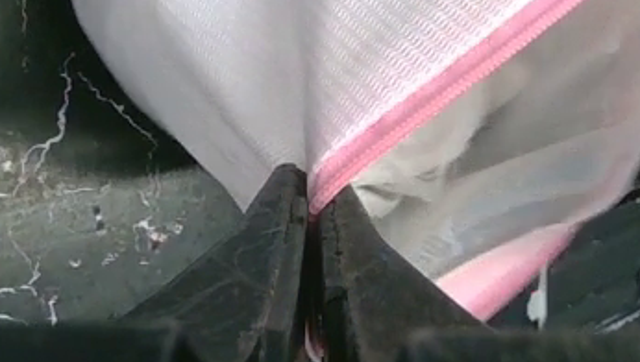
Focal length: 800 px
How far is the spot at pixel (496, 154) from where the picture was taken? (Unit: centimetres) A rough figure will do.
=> roughly 21cm
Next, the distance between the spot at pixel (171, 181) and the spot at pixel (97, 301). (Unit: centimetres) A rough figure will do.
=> roughly 5cm
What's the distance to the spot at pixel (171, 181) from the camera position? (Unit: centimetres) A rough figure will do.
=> roughly 28cm
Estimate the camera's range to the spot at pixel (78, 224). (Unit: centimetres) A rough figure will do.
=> roughly 27cm
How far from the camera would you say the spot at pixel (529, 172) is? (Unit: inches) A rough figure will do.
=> roughly 8in
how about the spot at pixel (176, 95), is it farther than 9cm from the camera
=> yes
